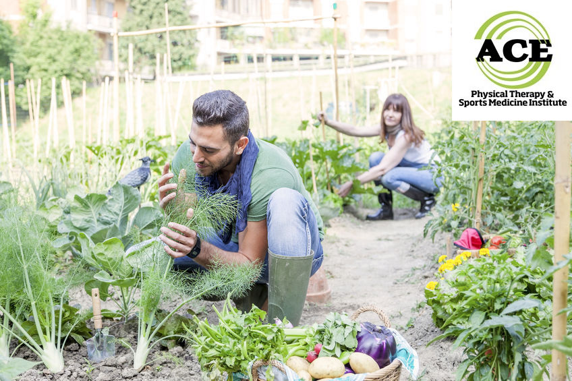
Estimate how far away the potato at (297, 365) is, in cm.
169.5
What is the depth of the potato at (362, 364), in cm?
163.7
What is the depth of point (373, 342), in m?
1.706
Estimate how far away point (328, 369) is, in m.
1.596
